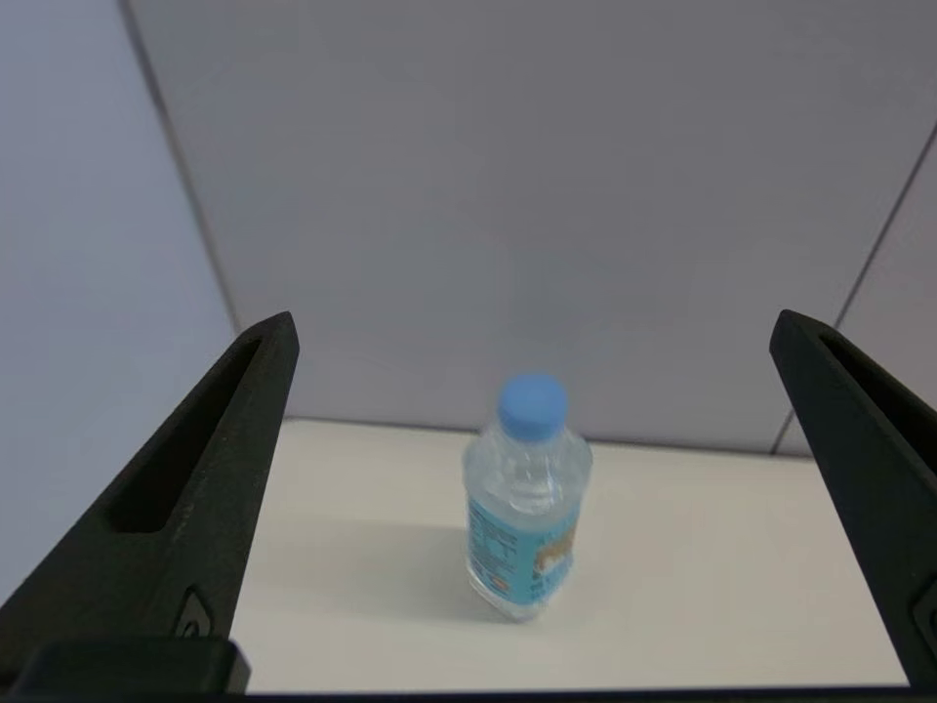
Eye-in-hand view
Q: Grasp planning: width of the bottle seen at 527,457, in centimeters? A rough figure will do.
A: About 6 cm across.
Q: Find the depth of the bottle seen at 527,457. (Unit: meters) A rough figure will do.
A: About 0.31 m.
